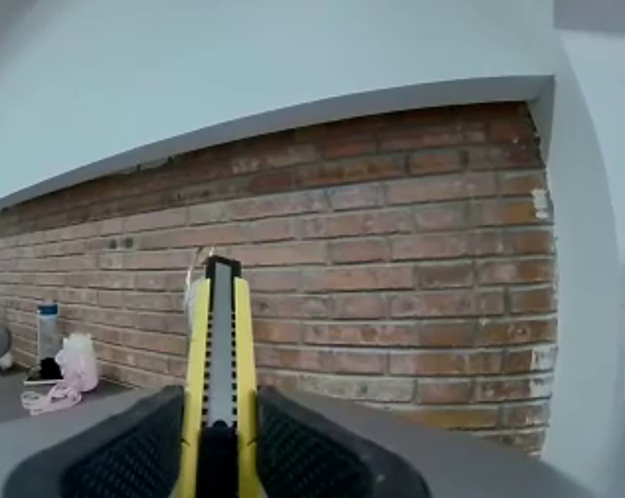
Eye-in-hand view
camera depth of the spot at pixel 22,384 = 22.7 inches.
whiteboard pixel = Not in view.
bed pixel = Not in the image.
Euclidean distance the spot at pixel 459,38 to the knife at 214,384 = 26.9 inches.
